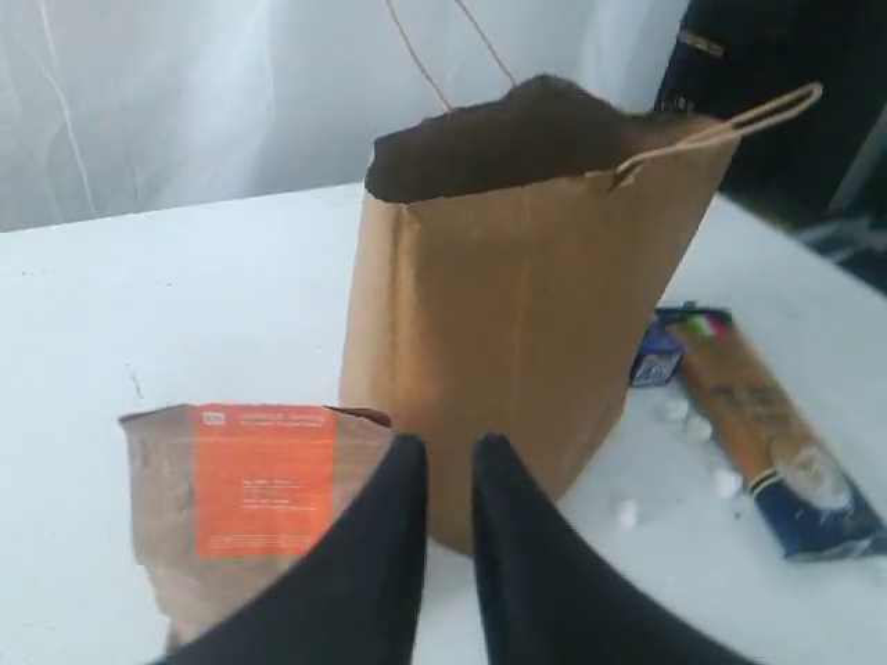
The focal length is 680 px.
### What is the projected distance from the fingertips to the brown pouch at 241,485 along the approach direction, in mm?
176 millimetres

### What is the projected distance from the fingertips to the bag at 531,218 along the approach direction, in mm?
227 millimetres

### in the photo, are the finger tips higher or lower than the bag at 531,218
lower

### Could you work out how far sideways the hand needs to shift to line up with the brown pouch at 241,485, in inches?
3.8 inches to the left

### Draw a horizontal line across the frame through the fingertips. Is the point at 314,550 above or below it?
below

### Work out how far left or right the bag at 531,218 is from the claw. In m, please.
0.042 metres to the right

